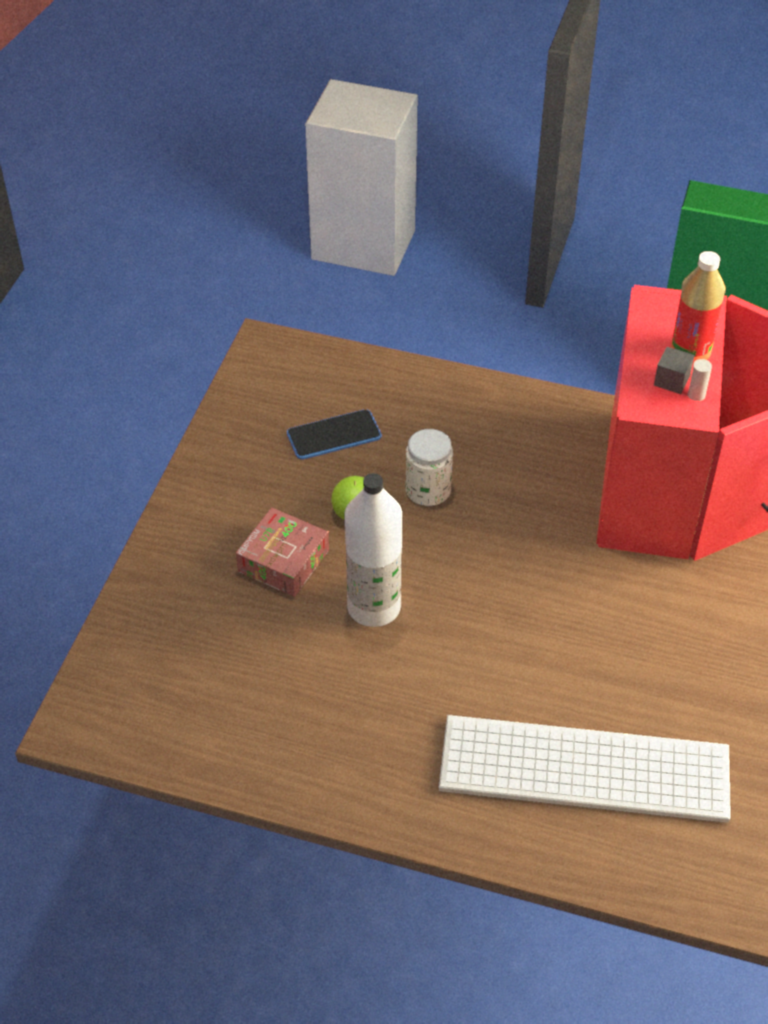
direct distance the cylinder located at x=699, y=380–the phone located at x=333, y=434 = 71 cm
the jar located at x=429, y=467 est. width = 8 cm
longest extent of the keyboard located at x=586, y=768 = 43 cm
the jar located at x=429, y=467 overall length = 14 cm
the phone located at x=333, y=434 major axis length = 16 cm
